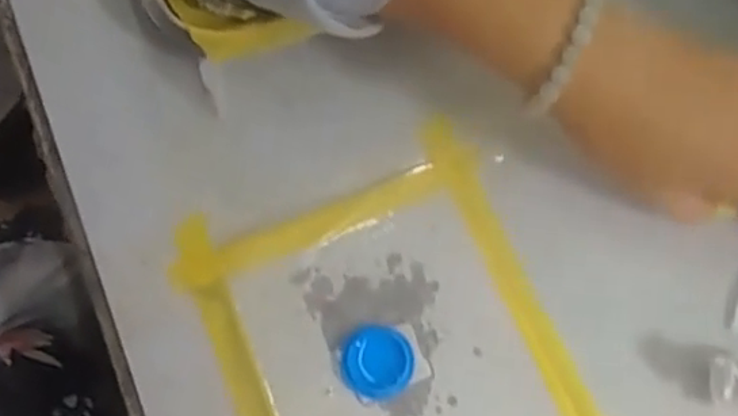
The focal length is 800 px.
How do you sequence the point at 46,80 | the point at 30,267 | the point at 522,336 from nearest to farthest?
1. the point at 522,336
2. the point at 46,80
3. the point at 30,267

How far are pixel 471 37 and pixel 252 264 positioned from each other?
0.134m

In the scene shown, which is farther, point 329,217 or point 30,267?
point 30,267

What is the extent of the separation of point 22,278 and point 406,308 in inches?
9.18

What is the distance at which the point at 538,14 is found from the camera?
0.940ft

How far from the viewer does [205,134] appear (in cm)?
36.7

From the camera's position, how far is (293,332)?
1.103 ft

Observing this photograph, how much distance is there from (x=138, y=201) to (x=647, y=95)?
21.8cm

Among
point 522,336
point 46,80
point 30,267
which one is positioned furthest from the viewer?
point 30,267

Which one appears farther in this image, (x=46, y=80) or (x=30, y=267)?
(x=30, y=267)

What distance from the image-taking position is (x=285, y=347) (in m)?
0.335

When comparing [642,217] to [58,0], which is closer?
[642,217]

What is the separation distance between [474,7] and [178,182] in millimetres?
155

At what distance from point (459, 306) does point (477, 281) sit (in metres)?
0.014

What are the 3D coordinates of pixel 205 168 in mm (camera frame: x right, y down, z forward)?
(-75, -18, 363)

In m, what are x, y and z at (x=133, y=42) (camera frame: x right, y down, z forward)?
(-0.115, -0.081, 0.386)

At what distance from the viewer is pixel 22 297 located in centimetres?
43.4

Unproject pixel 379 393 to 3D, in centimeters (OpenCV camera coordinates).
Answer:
(0.4, 7.5, 32.6)

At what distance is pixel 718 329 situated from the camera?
341 mm

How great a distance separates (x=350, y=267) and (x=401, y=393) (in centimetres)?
5.7

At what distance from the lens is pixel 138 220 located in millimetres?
352

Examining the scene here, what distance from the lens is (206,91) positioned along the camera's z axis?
14.42 inches

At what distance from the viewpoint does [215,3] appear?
374mm
